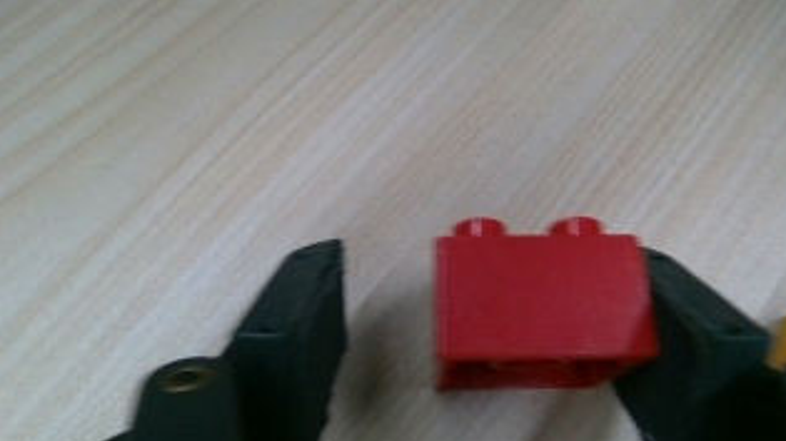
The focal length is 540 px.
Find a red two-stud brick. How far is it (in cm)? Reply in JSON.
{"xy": [540, 307], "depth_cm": 7.6}
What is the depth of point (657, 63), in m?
0.135
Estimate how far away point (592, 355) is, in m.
0.074
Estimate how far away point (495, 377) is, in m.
0.100
